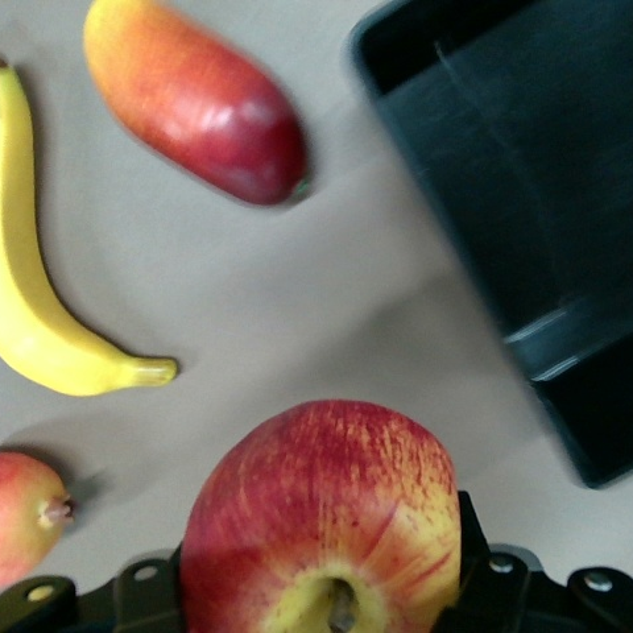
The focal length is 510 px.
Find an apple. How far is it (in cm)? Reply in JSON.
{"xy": [325, 524], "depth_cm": 10.2}
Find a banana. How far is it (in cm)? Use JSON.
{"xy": [8, 300], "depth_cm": 27.1}
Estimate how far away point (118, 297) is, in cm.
31.0
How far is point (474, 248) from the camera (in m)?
0.315
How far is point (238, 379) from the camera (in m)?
0.333
